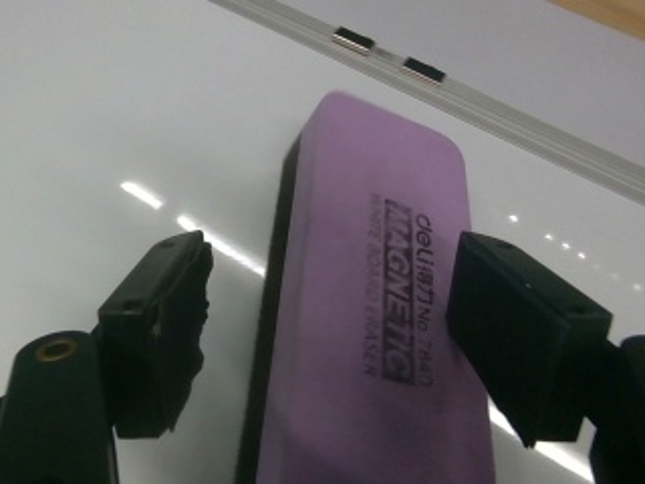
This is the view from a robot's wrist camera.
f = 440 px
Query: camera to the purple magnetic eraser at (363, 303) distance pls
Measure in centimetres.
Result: The purple magnetic eraser at (363, 303) sits about 9.0 cm away.
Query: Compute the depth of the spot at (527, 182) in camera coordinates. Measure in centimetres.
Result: I'd say 17.3 cm.
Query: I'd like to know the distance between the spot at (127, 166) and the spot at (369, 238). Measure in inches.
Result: approx 3.9 in
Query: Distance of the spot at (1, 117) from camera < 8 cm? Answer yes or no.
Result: no
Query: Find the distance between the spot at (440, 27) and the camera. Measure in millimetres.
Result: I'd estimate 228 mm.
